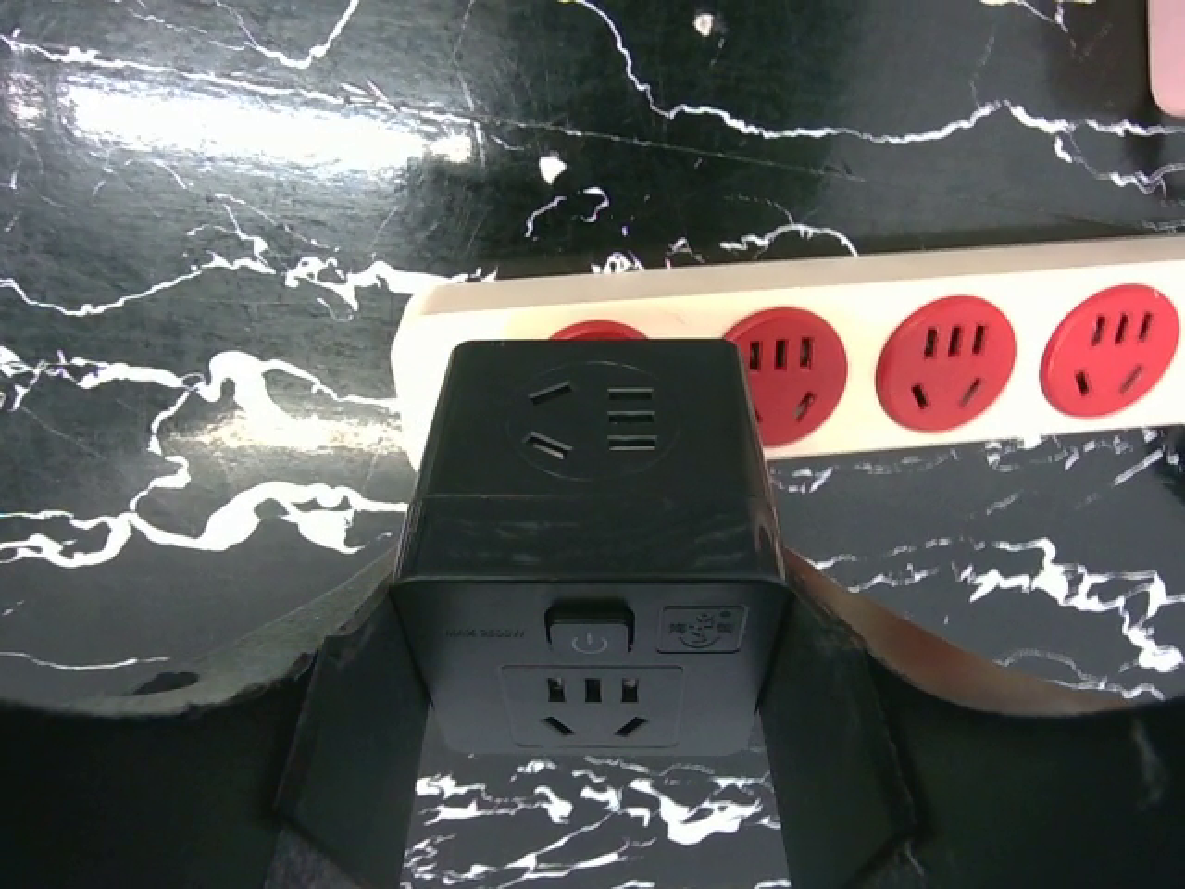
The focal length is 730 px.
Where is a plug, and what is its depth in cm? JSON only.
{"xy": [589, 593], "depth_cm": 10.5}
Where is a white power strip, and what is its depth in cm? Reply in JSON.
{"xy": [1043, 282], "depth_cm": 17.8}
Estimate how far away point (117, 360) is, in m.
0.192
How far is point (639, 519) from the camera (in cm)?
11.1
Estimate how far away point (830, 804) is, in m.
0.092
